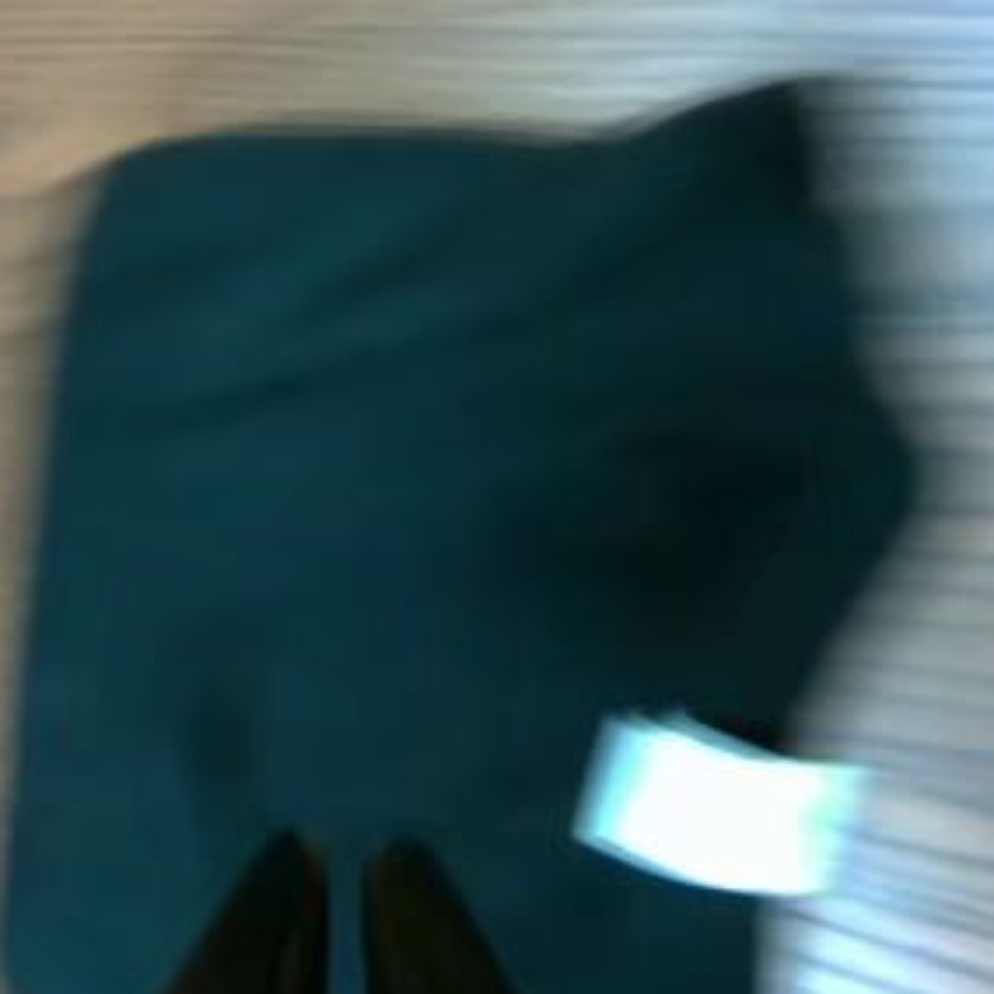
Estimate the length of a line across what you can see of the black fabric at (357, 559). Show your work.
True size ≈ 18.6 cm
Edge pixels: (43, 524), (843, 614)
Size in the image = √((843 − 43)² + (614 − 524)²) = 805 px
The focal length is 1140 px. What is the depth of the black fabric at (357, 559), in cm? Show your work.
Depth = focal length × true size ÷ size in the image = 1140 × 18.6 ÷ 805 = 26.3 cm
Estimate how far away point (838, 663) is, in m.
0.224
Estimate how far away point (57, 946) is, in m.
0.316
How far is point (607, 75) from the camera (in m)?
0.218
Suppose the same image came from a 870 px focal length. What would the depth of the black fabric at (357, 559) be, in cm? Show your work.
Depth = focal length × true size ÷ size in the image = 870 × 18.6 ÷ 805 = 20.1 cm
